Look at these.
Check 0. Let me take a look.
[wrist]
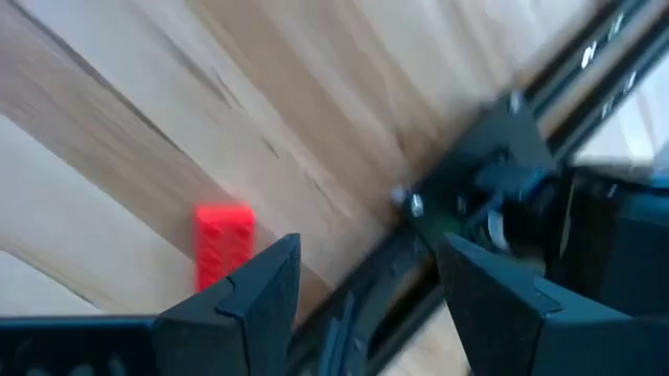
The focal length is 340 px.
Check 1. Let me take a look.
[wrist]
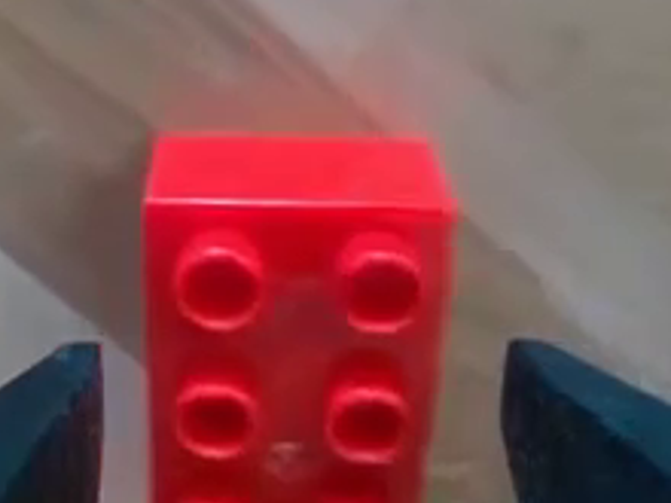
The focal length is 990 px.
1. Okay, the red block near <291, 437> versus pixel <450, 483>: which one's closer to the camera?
red block near <291, 437>
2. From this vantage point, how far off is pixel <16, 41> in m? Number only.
0.110
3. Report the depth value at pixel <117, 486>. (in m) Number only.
0.141
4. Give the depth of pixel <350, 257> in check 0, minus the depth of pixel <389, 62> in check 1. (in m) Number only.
0.138
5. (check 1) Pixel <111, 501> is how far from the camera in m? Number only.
0.142
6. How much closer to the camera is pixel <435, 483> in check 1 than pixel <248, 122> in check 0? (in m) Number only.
0.060
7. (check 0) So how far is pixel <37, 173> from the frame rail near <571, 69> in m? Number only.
0.372
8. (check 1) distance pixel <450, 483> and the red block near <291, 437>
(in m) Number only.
0.044
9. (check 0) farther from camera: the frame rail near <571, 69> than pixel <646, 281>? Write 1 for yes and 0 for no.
1
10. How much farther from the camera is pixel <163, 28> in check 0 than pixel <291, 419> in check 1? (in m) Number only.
0.070
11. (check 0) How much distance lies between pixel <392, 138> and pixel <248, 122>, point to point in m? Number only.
0.102
